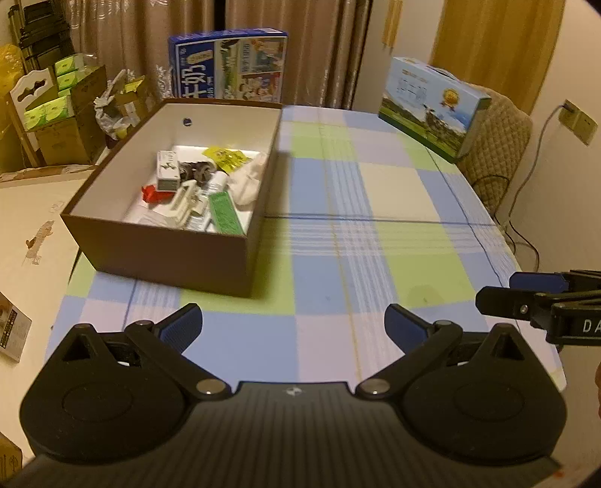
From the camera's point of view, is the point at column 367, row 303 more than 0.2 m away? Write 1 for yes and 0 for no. 1
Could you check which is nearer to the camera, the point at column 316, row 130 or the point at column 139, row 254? The point at column 139, row 254.
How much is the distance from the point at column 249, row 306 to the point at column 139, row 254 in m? 0.149 m.
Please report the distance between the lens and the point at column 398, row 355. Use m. 0.309 m.
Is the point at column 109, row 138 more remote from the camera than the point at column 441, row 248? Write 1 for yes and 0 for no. 1
